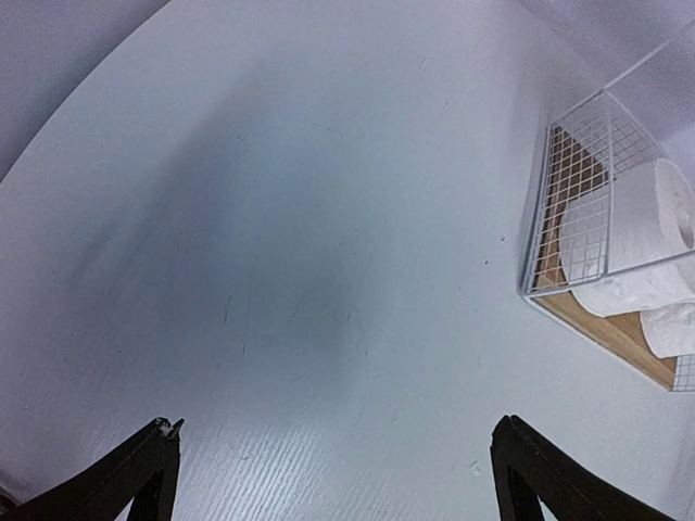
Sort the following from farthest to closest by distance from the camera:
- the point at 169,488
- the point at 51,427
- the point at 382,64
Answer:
1. the point at 382,64
2. the point at 51,427
3. the point at 169,488

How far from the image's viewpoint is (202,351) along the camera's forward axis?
7.75 inches

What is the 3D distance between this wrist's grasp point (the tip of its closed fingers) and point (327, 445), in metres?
0.127

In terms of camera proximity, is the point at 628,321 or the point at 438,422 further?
the point at 628,321

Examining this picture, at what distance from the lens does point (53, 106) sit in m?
0.200

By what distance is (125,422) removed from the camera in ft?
0.571

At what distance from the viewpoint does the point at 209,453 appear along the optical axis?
184 mm

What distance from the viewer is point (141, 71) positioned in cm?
22.2

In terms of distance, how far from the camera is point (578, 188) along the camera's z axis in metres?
0.296

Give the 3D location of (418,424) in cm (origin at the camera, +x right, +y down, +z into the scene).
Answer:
(5.3, 11.2, 22.1)

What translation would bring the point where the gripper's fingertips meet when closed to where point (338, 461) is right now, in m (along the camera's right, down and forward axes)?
(0.001, 0.074, 0.109)

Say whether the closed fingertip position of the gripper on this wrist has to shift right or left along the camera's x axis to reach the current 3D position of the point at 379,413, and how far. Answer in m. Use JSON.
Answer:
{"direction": "right", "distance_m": 0.027}

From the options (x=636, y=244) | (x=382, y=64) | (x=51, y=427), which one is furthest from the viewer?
(x=382, y=64)

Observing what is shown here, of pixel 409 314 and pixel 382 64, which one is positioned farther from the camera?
pixel 382 64

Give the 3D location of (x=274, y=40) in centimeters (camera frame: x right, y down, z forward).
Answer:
(-5.0, -16.9, 25.8)

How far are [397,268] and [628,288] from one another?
17.8 cm

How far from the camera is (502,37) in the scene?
0.346 metres

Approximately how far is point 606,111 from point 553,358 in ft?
0.711

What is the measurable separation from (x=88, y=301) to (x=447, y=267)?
0.235 m

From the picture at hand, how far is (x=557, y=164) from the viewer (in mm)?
302

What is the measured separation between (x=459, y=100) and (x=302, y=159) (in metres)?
0.159

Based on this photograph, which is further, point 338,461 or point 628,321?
point 628,321

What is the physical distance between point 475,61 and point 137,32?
310 millimetres

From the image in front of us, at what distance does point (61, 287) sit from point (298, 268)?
0.149 m

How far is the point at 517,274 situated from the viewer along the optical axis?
0.883 ft

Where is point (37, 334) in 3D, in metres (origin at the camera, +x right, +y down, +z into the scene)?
(-0.180, 0.049, 0.169)

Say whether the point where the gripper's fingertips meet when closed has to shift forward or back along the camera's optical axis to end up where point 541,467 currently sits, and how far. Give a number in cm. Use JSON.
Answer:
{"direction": "back", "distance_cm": 2.7}
